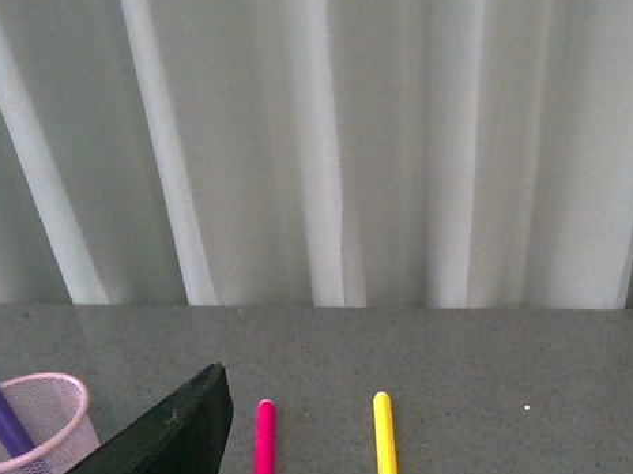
How far is the pink pen at (264, 448) from the fingertips, broken down into sideways, up-down and forward-back?
Answer: left: 5 in, down: 11 in and forward: 9 in
How far is the purple pen at (4, 421) from the fingertips, broken down into sideways, up-down and forward-back?
Answer: left: 11 in, down: 8 in and forward: 7 in
